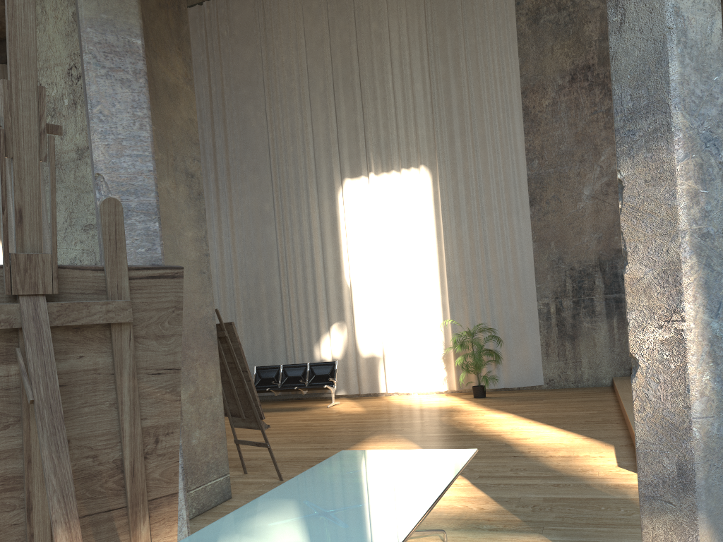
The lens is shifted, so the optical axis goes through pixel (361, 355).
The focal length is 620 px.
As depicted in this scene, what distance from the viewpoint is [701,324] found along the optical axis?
8.20ft

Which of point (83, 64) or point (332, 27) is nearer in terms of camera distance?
point (83, 64)

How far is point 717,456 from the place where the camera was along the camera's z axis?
2541mm

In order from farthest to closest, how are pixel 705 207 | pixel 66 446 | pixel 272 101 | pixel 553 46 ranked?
pixel 272 101
pixel 553 46
pixel 705 207
pixel 66 446

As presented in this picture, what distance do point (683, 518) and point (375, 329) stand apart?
10000 mm

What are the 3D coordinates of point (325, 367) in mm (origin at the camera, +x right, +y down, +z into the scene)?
(-707, 242, 12063)

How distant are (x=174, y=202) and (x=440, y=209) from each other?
25.1 ft

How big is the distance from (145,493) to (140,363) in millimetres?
320

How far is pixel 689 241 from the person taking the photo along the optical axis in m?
2.47

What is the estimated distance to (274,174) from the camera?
510 inches

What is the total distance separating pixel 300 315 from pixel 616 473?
871 cm

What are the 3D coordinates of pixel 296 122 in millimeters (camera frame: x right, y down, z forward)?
(-1341, -4775, 12741)

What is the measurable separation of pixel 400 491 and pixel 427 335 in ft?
30.0

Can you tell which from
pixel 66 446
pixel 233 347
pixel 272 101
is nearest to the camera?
pixel 66 446

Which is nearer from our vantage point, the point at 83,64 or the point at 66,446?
the point at 66,446

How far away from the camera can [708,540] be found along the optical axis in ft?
8.26

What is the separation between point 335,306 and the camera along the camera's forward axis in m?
12.7

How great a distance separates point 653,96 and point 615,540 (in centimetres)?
245

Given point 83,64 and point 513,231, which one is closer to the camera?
point 83,64

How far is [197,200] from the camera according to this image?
5194 millimetres

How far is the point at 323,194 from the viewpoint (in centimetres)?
1264

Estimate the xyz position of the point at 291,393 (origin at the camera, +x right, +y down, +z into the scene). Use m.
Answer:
(-1.49, 0.82, 13.15)

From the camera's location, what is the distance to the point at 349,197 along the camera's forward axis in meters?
12.4
